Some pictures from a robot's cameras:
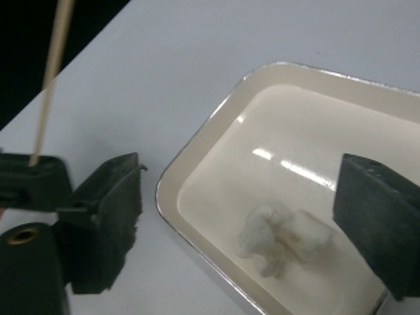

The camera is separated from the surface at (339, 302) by 6 inches.
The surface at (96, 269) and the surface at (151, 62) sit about 12 inches from each other.
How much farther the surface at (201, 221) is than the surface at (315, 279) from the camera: 2 inches.
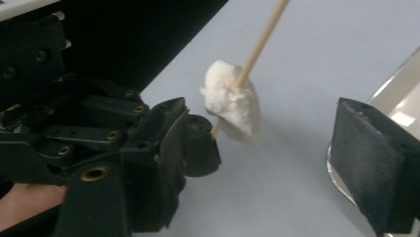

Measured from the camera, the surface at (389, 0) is 10 inches away.
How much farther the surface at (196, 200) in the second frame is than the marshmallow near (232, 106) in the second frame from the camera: 6 inches.
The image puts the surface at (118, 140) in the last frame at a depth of 5 inches.
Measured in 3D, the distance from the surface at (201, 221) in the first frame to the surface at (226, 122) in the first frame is 3 inches.
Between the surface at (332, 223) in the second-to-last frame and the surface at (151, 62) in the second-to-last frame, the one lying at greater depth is the surface at (151, 62) in the second-to-last frame.
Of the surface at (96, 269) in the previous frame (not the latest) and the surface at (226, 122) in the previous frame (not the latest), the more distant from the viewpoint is the surface at (226, 122) in the previous frame (not the latest).
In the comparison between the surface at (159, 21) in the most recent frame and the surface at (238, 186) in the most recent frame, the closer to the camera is the surface at (238, 186) in the most recent frame.
